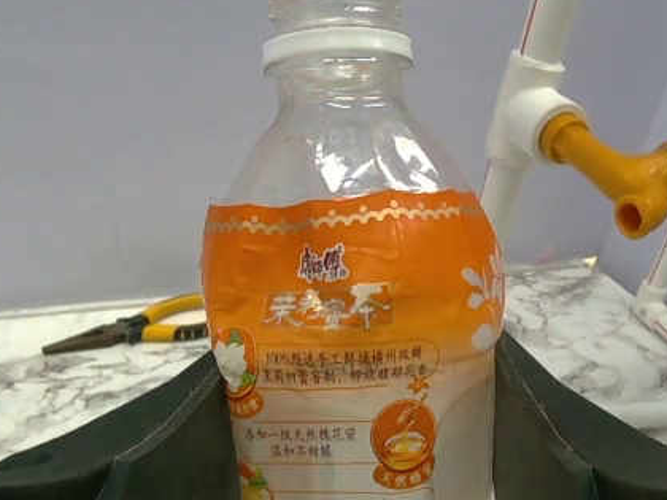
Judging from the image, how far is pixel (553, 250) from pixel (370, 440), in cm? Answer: 83.0
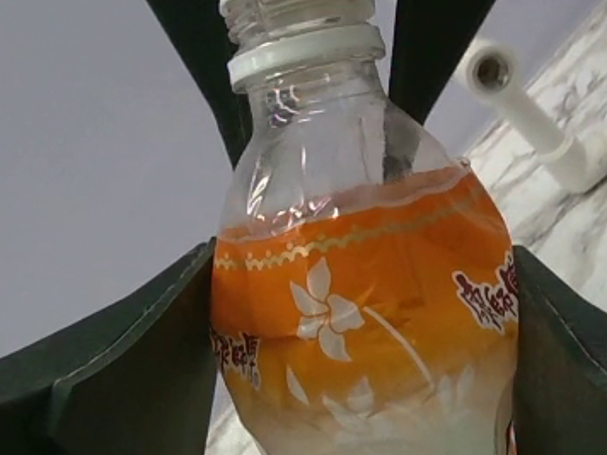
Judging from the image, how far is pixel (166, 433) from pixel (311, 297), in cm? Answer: 3.3
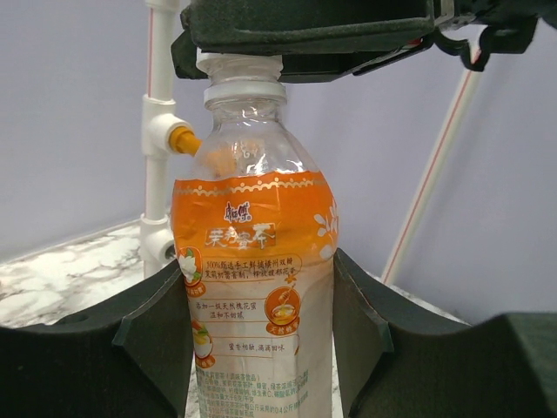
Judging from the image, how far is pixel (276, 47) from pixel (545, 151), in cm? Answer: 65.5
